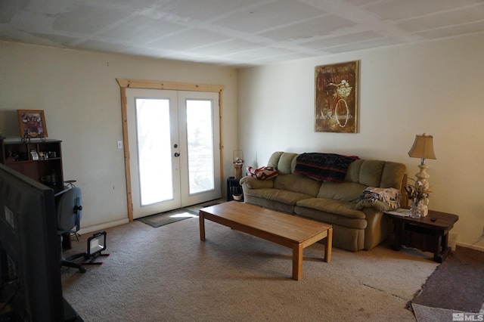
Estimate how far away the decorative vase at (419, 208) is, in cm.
357.8
